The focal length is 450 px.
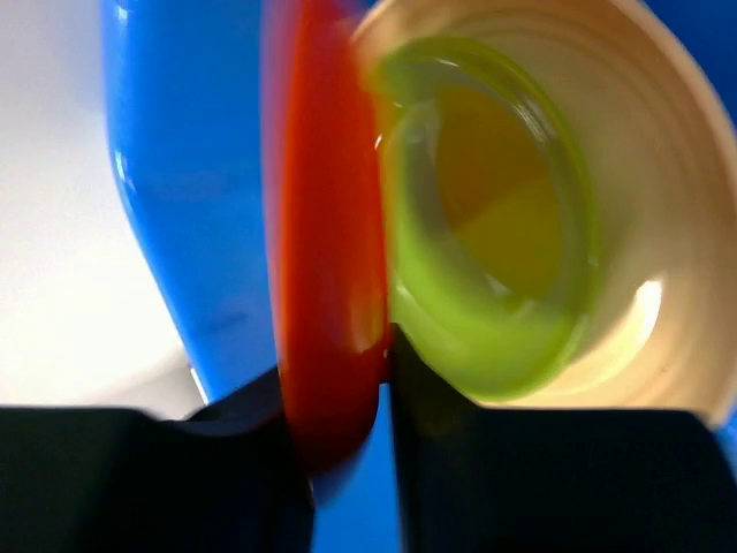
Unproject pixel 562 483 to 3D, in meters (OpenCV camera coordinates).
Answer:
(0.013, 0.014, 0.031)

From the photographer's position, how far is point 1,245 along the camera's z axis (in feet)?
1.240

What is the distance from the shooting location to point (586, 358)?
0.591ft

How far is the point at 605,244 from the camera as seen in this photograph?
164mm

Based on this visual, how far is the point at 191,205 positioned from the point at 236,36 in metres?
0.103

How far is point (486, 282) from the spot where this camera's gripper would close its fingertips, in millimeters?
81

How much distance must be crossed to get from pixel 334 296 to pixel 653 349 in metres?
0.123

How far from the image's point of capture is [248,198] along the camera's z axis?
0.887 ft

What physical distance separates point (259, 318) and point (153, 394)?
83.4 centimetres

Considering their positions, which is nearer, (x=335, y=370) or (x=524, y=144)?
(x=335, y=370)

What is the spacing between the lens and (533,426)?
3.3cm

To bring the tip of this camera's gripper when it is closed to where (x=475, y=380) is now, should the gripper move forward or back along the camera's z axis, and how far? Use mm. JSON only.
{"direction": "forward", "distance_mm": 59}

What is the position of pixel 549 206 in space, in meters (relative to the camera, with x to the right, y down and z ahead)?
(0.066, -0.026, 0.175)

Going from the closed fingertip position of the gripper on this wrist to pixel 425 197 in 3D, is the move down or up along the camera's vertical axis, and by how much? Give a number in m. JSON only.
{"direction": "up", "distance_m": 0.055}

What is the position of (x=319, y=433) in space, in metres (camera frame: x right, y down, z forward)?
(-0.013, 0.036, 0.100)

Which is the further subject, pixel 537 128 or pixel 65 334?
pixel 65 334

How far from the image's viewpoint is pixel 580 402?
0.186 metres

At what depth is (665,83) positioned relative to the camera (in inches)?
5.20

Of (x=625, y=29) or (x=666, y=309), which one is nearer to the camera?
(x=625, y=29)

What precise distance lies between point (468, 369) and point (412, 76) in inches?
5.25

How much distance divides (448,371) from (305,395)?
133mm

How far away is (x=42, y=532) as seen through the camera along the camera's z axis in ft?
0.095

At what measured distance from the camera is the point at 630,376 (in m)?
0.169

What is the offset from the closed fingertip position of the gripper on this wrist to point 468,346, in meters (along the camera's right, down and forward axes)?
(0.048, 0.015, 0.064)

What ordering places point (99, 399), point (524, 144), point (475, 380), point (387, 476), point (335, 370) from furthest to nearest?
point (99, 399) > point (387, 476) > point (475, 380) > point (524, 144) > point (335, 370)

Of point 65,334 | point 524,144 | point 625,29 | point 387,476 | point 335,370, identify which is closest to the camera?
point 335,370
